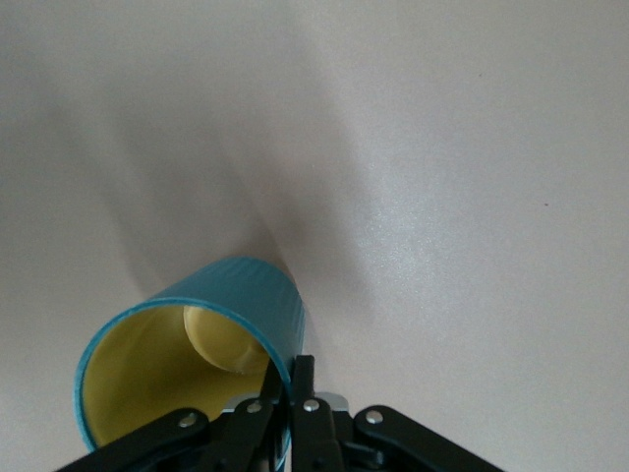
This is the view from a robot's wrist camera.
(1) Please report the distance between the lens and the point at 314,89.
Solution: That's 0.210 metres.
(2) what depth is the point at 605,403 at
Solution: 0.235 metres from the camera.
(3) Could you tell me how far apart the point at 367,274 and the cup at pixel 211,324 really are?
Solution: Close to 0.094 metres.
